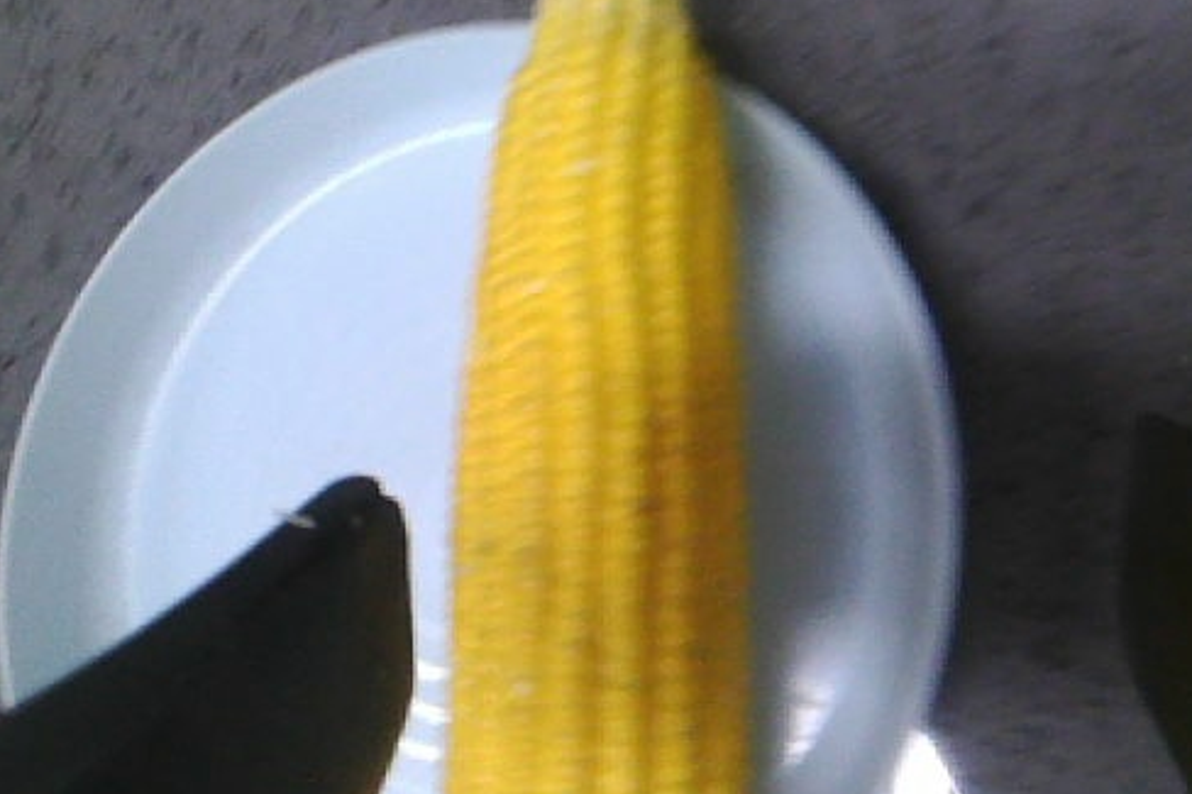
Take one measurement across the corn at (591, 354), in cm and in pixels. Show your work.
Physical span ~ 4.3 cm
Opposite edges: (472, 354), (736, 354)
Span in pixels = 736 - 472 = 264 px
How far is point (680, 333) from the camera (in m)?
0.190
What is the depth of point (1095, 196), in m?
0.226
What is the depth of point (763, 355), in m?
0.232
